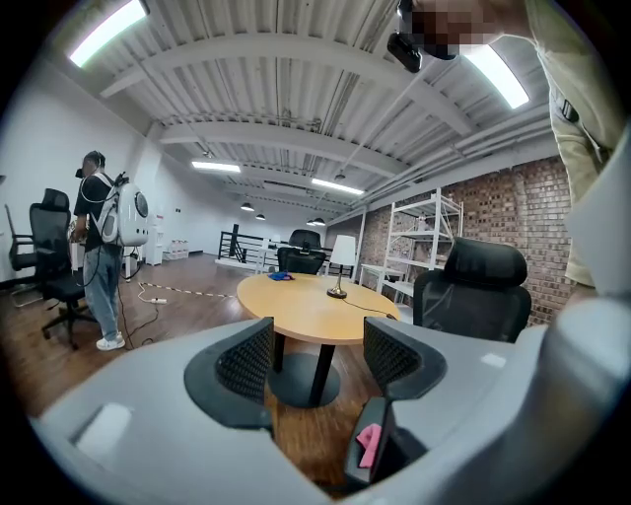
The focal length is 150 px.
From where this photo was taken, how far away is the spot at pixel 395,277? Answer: 2674 millimeters
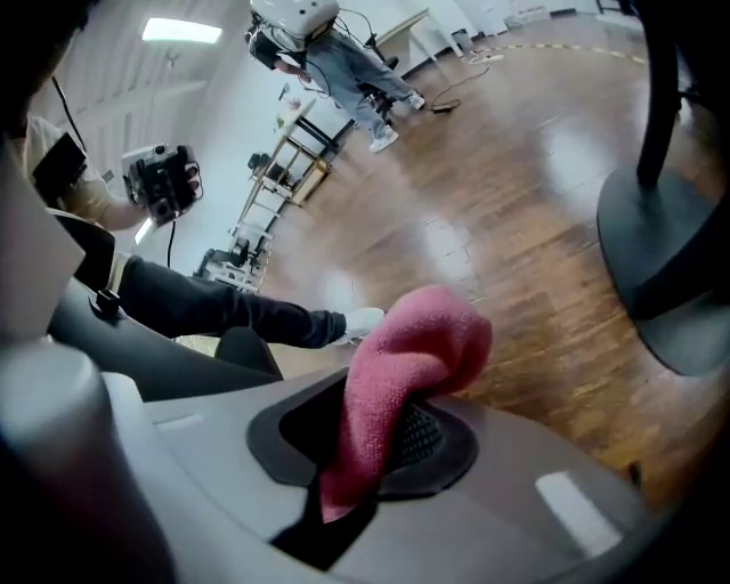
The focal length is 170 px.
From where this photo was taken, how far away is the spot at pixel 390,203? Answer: 802 millimeters
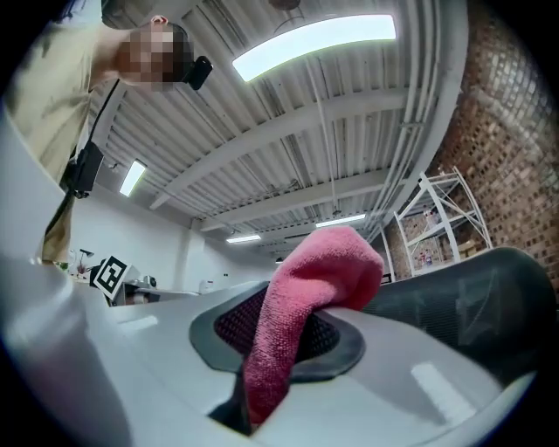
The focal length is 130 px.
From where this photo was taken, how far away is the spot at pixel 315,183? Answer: 2595 millimeters
